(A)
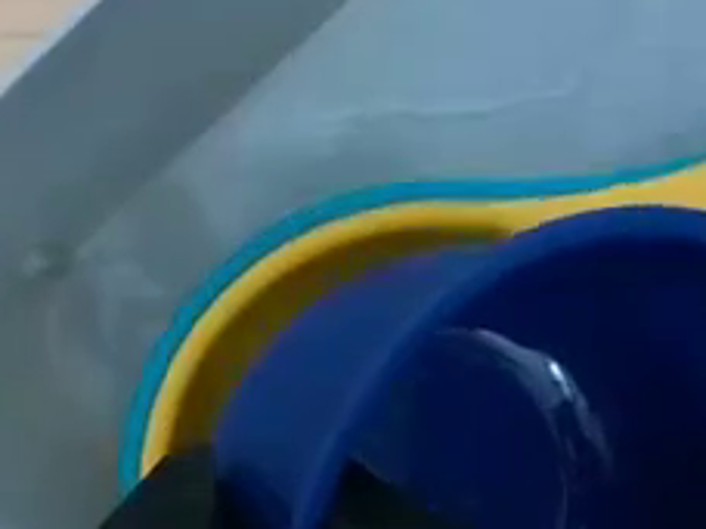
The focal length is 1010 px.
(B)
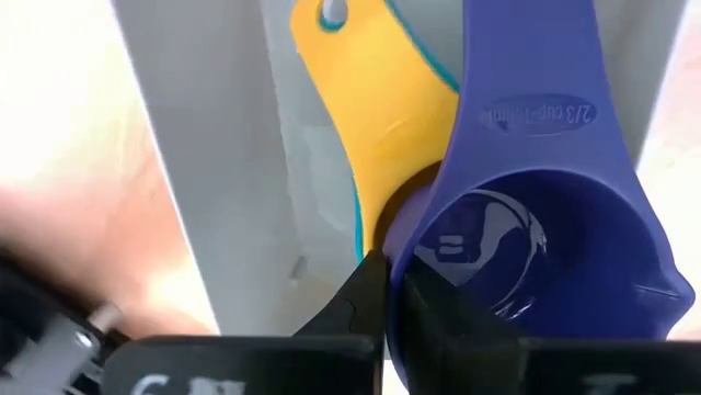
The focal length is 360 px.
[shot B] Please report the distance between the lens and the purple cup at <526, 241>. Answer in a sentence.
It's about 13.5 centimetres away.
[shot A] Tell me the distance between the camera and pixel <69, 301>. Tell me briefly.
About 21.4 centimetres.
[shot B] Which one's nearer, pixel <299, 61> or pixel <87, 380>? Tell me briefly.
Pixel <299, 61>, I think.
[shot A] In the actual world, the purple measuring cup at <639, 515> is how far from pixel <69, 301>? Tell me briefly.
Around 12.1 centimetres.
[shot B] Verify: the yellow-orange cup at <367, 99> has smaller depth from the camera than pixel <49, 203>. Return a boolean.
true
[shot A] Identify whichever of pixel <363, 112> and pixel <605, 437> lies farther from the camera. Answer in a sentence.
Pixel <363, 112> is further away.
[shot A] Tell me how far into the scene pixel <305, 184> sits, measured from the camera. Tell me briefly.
21.6 centimetres, roughly.
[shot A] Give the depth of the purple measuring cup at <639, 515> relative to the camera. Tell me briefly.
Approximately 15.7 centimetres.
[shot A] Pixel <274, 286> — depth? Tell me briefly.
Approximately 16.2 centimetres.
